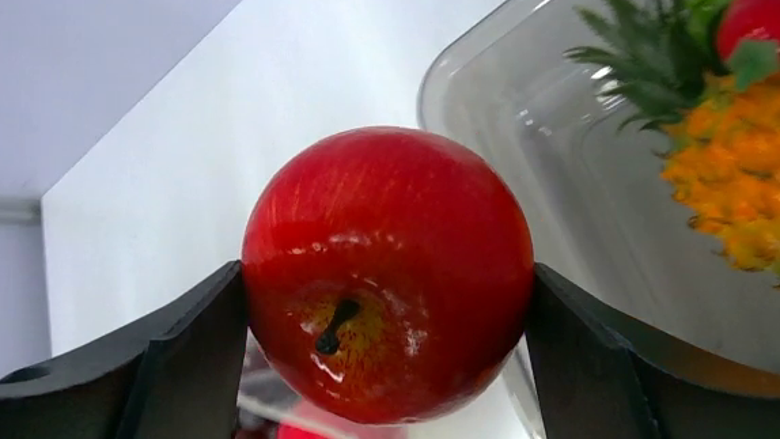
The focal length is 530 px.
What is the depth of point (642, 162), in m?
0.357
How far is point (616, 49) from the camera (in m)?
0.313
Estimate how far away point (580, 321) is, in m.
0.101
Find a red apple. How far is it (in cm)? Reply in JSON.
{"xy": [389, 271], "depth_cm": 11.0}
